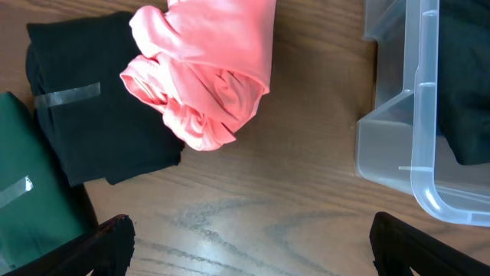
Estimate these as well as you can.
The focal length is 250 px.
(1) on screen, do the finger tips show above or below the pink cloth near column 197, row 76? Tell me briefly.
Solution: The finger tips appear below the pink cloth near column 197, row 76 in the picture.
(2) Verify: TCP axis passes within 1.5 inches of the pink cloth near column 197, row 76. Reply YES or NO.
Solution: NO
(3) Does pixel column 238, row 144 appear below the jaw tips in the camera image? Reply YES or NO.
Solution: NO.
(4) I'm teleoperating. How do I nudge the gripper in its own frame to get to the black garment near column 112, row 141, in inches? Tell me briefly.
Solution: It's 5.3 inches left, 1.6 inches down and 6.0 inches forward.
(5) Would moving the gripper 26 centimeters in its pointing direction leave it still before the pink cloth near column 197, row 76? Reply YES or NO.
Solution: NO
